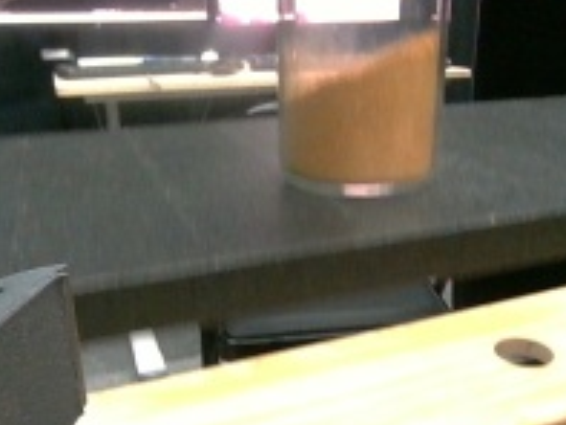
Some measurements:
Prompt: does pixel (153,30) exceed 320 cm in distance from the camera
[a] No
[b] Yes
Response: [a]

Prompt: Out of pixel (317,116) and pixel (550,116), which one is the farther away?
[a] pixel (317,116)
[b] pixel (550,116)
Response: [b]

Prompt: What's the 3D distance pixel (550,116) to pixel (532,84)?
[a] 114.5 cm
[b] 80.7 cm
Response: [a]

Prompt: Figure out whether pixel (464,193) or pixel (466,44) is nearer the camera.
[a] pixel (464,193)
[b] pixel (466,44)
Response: [a]

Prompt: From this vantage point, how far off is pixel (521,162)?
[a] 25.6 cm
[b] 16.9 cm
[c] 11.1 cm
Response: [a]

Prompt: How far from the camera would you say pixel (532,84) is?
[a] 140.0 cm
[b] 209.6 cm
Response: [a]

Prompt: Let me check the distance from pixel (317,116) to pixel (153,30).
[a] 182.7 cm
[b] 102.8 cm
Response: [a]

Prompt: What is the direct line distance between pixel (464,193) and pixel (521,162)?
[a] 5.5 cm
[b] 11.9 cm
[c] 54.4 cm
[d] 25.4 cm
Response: [a]

